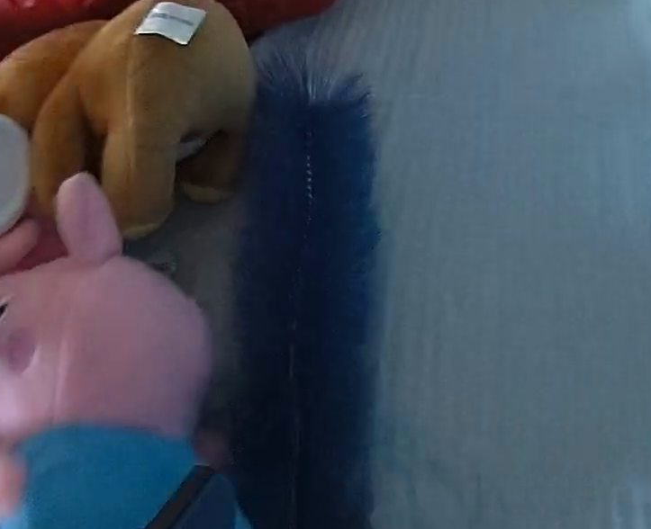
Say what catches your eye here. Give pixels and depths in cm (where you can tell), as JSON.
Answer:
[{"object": "fuzzy dark blue brush", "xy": [311, 282], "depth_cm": 24.8}, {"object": "white cloth", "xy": [558, 236], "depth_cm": 23.0}, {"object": "brown plush bear", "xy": [143, 102]}]

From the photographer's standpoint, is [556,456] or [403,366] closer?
[556,456]

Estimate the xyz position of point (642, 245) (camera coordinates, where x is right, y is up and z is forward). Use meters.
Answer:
(0.138, 0.011, 0.217)

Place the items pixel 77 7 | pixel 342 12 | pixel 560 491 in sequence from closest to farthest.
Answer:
pixel 560 491 → pixel 77 7 → pixel 342 12

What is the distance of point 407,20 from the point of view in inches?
13.25

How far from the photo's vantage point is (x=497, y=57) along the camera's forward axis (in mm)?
300

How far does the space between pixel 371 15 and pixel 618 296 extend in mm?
247

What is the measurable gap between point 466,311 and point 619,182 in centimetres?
10.1

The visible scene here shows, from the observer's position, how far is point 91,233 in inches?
7.03

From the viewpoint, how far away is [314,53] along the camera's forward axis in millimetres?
338

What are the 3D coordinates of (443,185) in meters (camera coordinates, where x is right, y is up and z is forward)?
(0.055, 0.038, 0.258)

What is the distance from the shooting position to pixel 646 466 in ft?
0.56

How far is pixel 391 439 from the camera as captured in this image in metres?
0.20

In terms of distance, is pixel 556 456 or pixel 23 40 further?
pixel 23 40

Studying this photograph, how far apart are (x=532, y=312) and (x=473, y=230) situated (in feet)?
0.16

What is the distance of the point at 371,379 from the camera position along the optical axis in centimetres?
21.8

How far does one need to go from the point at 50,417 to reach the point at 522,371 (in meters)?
0.17

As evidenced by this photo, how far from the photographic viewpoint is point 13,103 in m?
0.23
